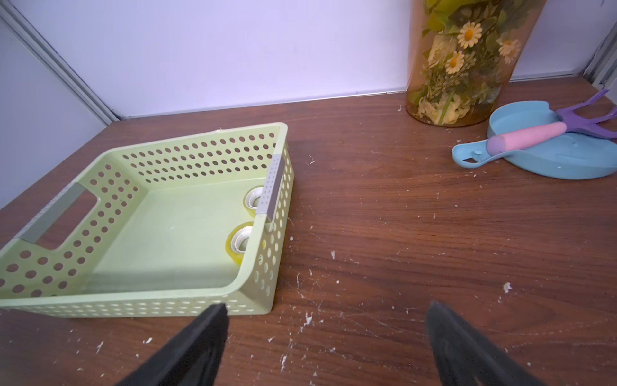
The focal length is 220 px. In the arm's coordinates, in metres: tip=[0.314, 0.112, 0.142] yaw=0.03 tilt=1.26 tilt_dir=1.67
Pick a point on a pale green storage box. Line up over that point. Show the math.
Pale green storage box: at (144, 260)
Where the gripper would land: (356, 371)
Offset right in the image ~ -0.275 m
Offset up in the image ~ 0.118 m
Image right, in the arm's axes = (cos(yaw), sin(yaw)) = (cos(0.03), sin(0.03)) = (1.000, 0.030)
Image up, in the arm's axes = (-sin(yaw), cos(yaw)) = (-0.030, 1.000)
Move = offset right * image right + offset up * image up = -0.275 * (1.000, 0.030) + 0.118 * (-0.030, 1.000) = (-0.279, 0.110) m
Goal = tip + move = (0.314, 0.112) + (-0.279, 0.110) = (0.035, 0.222) m
Length of the move = sqrt((-0.279)**2 + 0.110**2) = 0.300 m
Lined up already (within 0.02 m)? 0.300 >= 0.02, so no
